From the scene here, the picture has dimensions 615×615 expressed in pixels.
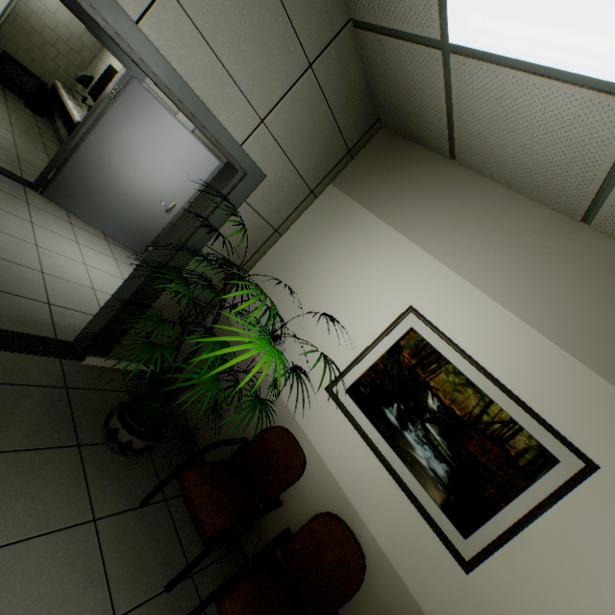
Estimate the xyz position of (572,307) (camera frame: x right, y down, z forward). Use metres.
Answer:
(1.56, 0.00, 1.82)

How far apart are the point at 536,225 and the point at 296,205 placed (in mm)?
1857

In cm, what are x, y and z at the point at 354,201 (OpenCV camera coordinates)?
(42, -95, 274)

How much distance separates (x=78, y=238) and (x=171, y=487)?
3.55 meters

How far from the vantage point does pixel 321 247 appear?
2758mm

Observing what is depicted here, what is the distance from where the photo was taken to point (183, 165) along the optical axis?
4730mm

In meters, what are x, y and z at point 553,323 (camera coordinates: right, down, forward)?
(1.47, 0.09, 1.84)

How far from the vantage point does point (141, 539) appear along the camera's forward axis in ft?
6.27

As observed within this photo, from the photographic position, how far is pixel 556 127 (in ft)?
5.06

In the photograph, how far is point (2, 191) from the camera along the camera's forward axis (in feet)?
12.0

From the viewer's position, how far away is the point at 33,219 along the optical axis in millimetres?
3682

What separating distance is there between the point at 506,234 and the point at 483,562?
1.97 metres

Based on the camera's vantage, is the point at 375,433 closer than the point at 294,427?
Yes

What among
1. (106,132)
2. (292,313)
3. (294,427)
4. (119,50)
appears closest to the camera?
(294,427)

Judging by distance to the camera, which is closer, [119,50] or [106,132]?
[119,50]

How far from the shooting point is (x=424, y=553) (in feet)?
5.88

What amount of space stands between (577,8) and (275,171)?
1.85 meters

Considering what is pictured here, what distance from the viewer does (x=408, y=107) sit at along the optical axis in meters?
2.31

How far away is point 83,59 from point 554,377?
10536 millimetres

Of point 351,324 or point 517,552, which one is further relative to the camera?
point 351,324

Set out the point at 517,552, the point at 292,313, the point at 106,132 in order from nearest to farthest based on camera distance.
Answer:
the point at 517,552 < the point at 292,313 < the point at 106,132

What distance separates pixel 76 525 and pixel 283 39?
311 cm

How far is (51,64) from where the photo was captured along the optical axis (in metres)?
6.92
